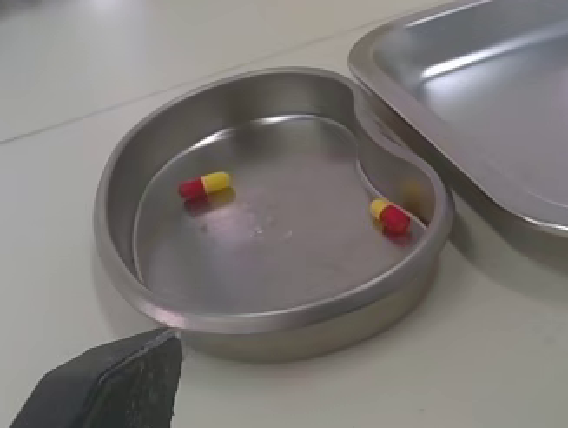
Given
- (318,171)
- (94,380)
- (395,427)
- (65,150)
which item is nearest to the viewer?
(94,380)

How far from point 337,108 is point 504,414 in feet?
0.543

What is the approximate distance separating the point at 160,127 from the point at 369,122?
9.7 cm

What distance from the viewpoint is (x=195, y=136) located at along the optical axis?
1.038ft

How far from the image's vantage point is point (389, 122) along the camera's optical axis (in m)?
0.275

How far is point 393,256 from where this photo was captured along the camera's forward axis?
0.744 feet

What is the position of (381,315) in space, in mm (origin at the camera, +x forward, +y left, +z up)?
(195, -28, -30)

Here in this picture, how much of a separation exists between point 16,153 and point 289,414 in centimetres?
24.6

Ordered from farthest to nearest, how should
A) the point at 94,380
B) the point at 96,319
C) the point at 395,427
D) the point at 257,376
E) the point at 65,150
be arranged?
the point at 65,150
the point at 96,319
the point at 257,376
the point at 395,427
the point at 94,380

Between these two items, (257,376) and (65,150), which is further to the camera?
(65,150)

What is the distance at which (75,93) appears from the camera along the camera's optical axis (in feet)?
1.388

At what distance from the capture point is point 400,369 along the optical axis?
189 millimetres

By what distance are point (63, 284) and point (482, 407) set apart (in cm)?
16.4

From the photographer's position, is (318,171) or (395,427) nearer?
(395,427)

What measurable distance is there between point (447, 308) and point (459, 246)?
0.029 m

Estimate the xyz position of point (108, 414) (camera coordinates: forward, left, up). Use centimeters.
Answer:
(7.5, 1.9, -2.2)

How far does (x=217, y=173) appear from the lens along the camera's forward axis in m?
0.295

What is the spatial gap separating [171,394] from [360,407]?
0.095 metres

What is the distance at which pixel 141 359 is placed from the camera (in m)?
0.088

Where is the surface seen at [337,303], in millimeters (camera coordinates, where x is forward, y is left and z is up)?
(185, -15, -25)

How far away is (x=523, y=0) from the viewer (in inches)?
13.68

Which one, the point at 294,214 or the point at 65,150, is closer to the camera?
the point at 294,214

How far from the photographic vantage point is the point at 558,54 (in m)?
0.330
